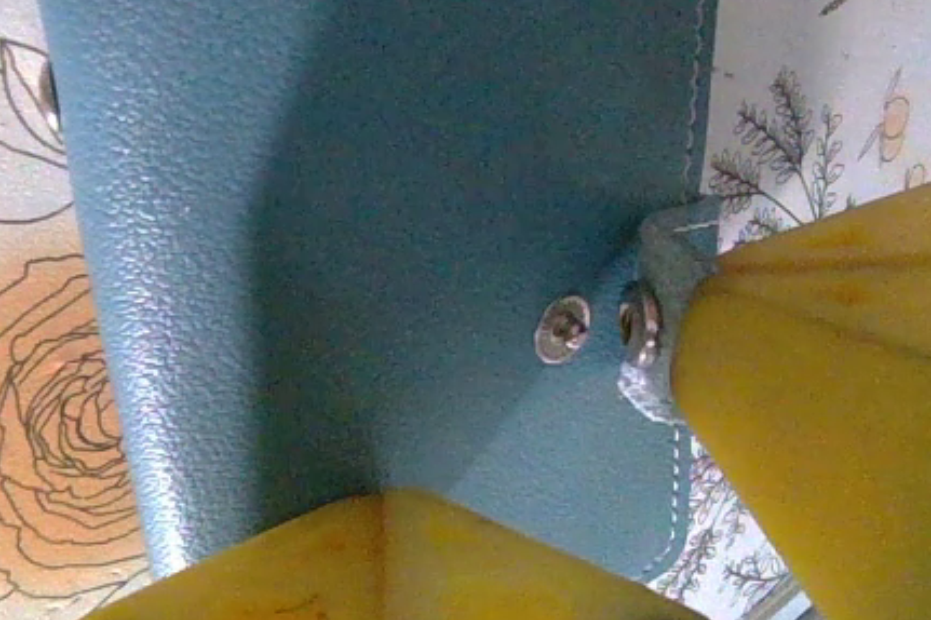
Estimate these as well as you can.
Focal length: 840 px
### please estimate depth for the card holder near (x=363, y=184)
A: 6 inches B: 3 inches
B

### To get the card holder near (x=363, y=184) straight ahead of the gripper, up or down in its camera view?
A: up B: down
A

